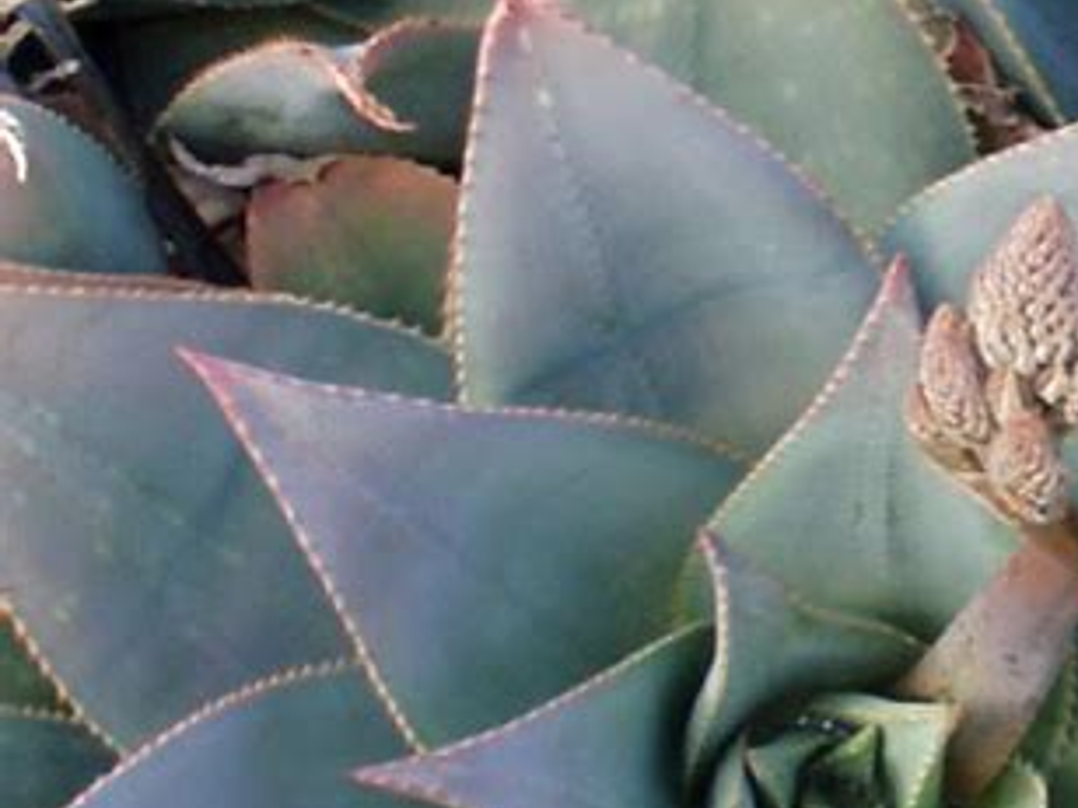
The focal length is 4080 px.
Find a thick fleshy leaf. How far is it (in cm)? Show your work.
Position in the image: (477, 536)
Edges: (204, 376), (666, 592)
Size in pixels = √((666 - 204)² + (592 - 376)²) = 510 px
True size ≈ 15.1 cm
Depth = focal length · true size / size in pixels = 4080 · 15.1 / 510 = 120.8 cm
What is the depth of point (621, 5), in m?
1.341
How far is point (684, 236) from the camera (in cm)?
126.1
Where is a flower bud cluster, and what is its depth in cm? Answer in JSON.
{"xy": [1048, 390], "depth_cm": 99.2}
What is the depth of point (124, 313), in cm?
124.8
